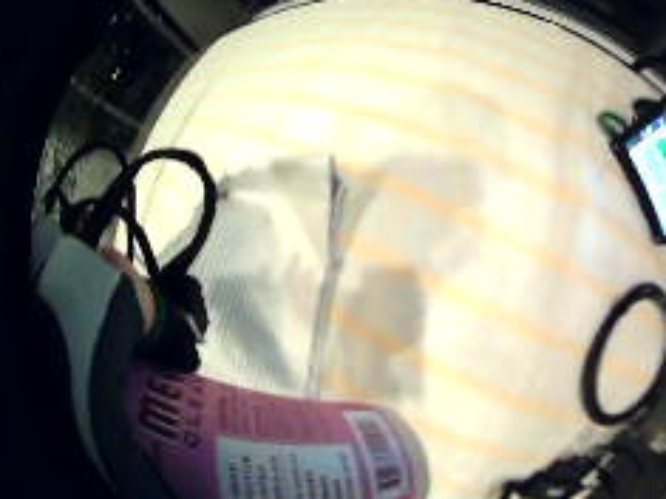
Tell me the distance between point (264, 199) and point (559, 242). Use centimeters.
They're about 28.2 centimeters apart.
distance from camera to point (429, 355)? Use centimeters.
It's 15.6 centimeters away.
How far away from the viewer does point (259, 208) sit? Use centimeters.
Depth: 22.0 centimeters.
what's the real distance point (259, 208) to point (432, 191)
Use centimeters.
Looks like 17.0 centimeters.
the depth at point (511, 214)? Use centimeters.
I'd estimate 13.6 centimeters.
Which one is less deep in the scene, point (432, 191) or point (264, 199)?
Looks like point (432, 191).
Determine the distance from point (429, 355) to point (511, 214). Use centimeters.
Just about 13.9 centimeters.
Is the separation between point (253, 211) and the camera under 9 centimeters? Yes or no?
no
